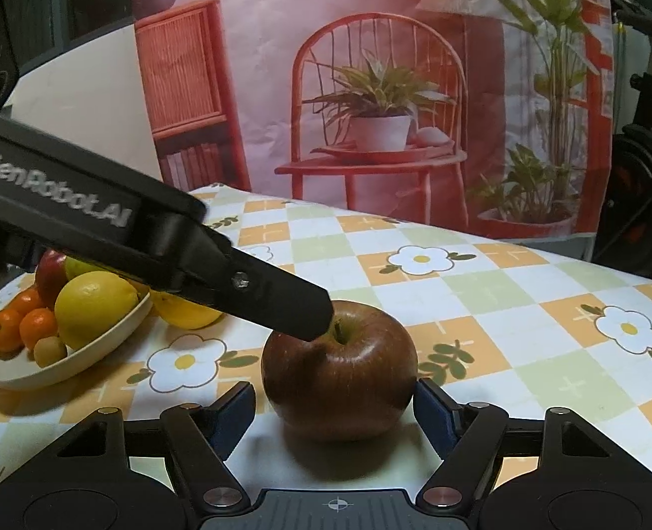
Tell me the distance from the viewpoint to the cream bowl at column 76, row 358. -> I'd say 19.3cm.
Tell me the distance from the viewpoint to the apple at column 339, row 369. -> I'd say 11.9cm.
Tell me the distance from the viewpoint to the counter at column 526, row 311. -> I'd say 23.1cm.
